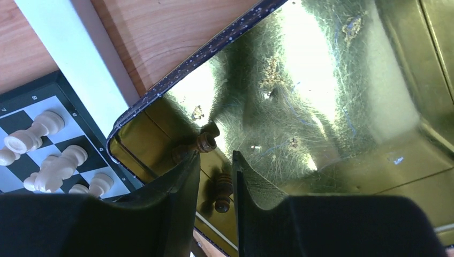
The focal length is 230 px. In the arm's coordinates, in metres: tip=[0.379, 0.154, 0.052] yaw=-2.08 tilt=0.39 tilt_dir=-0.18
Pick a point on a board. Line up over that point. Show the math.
Board: pixel (46, 95)
Where the gripper would land: (220, 139)
Error right in the picture ≈ -0.116 m
Error up in the picture ≈ 0.034 m
Picture right, in the arm's axes = (cos(yaw), sin(yaw)) = (cos(-2.08), sin(-2.08)) = (-0.487, -0.873)
Picture up, in the arm's axes = (-sin(yaw), cos(yaw)) = (0.873, -0.487)
Move = error right × picture right + error up × picture up = -0.116 × (-0.487, -0.873) + 0.034 × (0.873, -0.487) = (0.086, 0.085) m
Goal = tip + move = (0.379, 0.154) + (0.086, 0.085) = (0.465, 0.239) m
Distance to move = √(0.086² + 0.085²) = 0.121 m
Lined up before moving (within 0.02 m)? 0.121 ≥ 0.02, so no
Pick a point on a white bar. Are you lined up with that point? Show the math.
White bar: pixel (65, 22)
Where the gripper would land: (220, 139)
Error right in the picture ≈ -0.083 m
Error up in the picture ≈ 0.079 m
Picture right, in the arm's axes = (cos(yaw), sin(yaw)) = (cos(-2.08), sin(-2.08)) = (-0.487, -0.873)
Picture up, in the arm's axes = (-sin(yaw), cos(yaw)) = (0.873, -0.487)
Move = error right × picture right + error up × picture up = -0.083 × (-0.487, -0.873) + 0.079 × (0.873, -0.487) = (0.109, 0.034) m
Goal = tip + move = (0.379, 0.154) + (0.109, 0.034) = (0.488, 0.188) m
Distance to move = √(0.109² + 0.034²) = 0.114 m
Lined up (within 0.02 m)? 0.114 ≥ 0.02, so no
